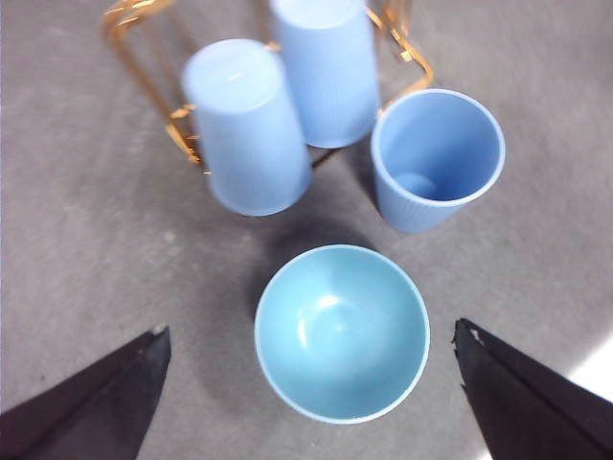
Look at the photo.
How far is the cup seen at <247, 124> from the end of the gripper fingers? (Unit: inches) Looks like 6.7 inches.
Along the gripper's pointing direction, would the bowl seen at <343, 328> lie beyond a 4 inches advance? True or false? True
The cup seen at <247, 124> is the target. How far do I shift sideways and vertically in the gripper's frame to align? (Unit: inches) Shift 1.6 inches left and 1.6 inches up.
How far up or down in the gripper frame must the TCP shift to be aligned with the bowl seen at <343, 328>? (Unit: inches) Shift 4.9 inches down.
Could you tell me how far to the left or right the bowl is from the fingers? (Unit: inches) Roughly 0.9 inches right.
